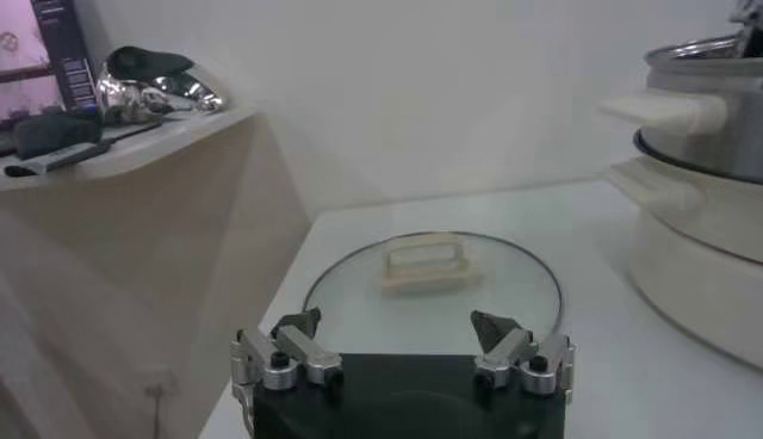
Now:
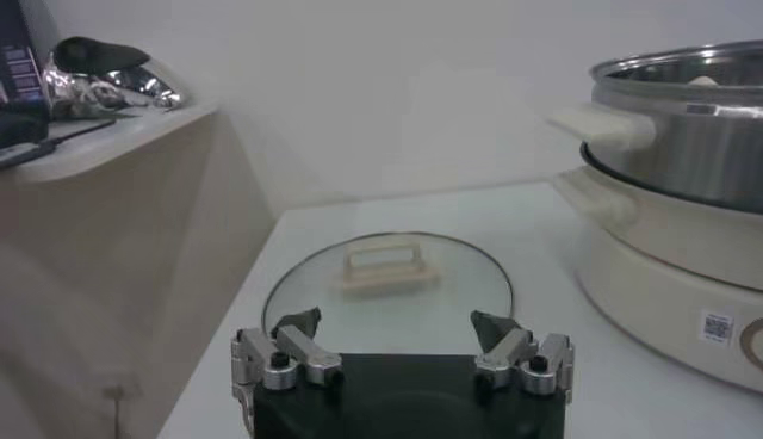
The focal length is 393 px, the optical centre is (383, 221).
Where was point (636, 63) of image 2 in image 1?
[694, 49]
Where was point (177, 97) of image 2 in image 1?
[218, 100]
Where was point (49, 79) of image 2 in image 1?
[102, 88]
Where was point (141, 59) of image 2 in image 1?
[185, 65]
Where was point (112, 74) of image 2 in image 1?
[159, 80]
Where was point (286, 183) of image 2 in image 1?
[322, 184]
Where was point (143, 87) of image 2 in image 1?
[187, 92]
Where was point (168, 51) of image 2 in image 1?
[212, 57]
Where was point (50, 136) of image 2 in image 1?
[104, 138]
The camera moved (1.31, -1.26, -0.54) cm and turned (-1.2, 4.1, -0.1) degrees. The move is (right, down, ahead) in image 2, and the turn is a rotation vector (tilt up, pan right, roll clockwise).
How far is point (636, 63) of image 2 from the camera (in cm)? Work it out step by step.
Same point in image 1: (694, 49)
Lens distortion: small
Without the rotation = (694, 49) rotated by (1.2, -4.1, 0.1) degrees = (653, 49)
Disparity in x = 653 − 636 = 17 px
Pixels from centre = 653 − 383 = 270 px
Depth = (focal length × move right − pixels from centre × move ahead) ÷ disparity = (393 × 1.31 − 270 × (-0.54)) ÷ 17 = (514.83 − (-145.8)) ÷ 17 = 660.63 ÷ 17 = 38.9 cm
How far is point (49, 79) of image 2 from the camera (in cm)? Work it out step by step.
Same point in image 1: (102, 88)
Lens distortion: small
Without the rotation = (102, 88) rotated by (1.2, -4.1, 0.1) degrees = (55, 70)
Disparity in y = 70 − 79 = -9 px, too small to triangulate
Depth ≈ 57.0 cm
